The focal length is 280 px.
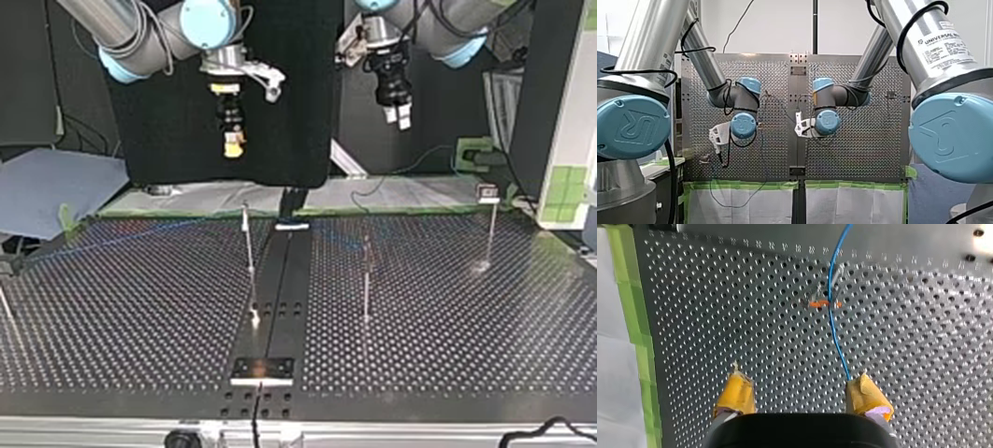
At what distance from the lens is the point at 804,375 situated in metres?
0.496

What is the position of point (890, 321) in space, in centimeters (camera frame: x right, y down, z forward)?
(14.1, -3.3, 42.1)

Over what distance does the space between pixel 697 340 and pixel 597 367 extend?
0.273 meters

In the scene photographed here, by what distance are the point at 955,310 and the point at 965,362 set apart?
8.6 centimetres

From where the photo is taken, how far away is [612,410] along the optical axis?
25.99 inches

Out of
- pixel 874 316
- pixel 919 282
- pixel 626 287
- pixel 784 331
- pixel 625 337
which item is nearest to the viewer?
pixel 919 282

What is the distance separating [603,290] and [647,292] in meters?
0.097

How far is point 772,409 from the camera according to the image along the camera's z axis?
1.787ft

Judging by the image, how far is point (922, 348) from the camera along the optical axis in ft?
1.412

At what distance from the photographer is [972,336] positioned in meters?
0.403

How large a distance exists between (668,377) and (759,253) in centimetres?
32.3

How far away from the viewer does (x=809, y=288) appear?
0.428 metres

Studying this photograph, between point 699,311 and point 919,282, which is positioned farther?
point 699,311

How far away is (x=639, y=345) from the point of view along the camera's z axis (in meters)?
0.551

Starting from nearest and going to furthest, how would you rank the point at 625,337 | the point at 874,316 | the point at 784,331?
the point at 874,316 → the point at 784,331 → the point at 625,337

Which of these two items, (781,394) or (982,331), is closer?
(982,331)

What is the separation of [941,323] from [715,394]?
42.1 centimetres

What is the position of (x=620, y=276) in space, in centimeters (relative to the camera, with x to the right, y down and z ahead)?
(-30.7, -11.8, 49.5)

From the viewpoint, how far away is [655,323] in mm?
521

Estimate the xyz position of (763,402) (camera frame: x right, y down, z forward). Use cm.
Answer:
(-6.3, 11.4, 54.2)

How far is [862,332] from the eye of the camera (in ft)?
1.449

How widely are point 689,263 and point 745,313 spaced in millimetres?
117

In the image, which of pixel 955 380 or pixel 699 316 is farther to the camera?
pixel 699 316
